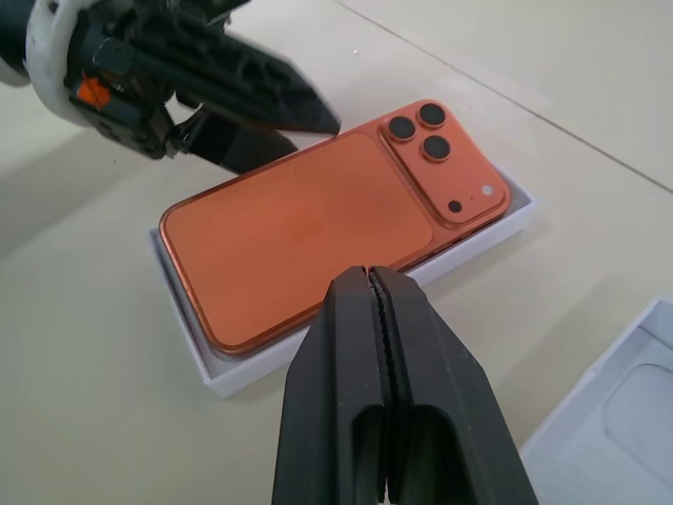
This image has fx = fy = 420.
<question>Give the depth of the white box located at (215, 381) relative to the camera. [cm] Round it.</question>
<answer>17 centimeters</answer>
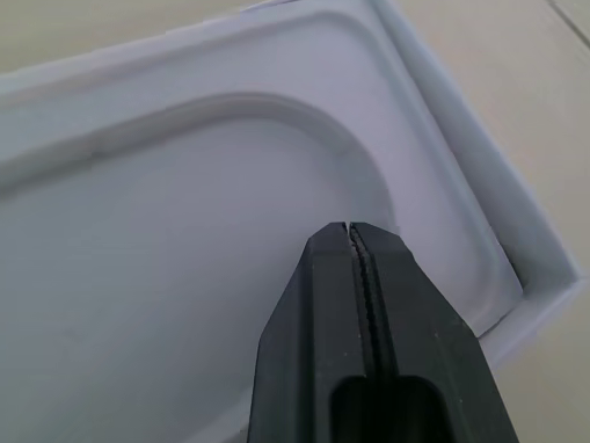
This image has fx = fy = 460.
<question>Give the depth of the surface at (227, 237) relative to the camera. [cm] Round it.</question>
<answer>10 centimeters</answer>
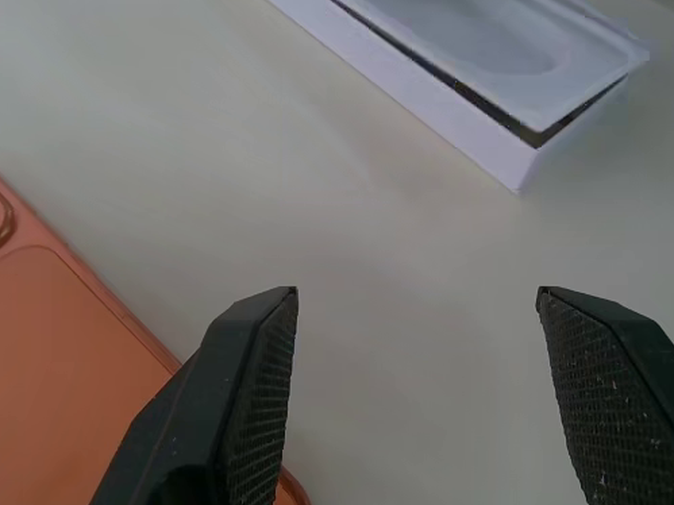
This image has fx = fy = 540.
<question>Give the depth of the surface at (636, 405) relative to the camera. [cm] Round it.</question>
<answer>6 centimeters</answer>
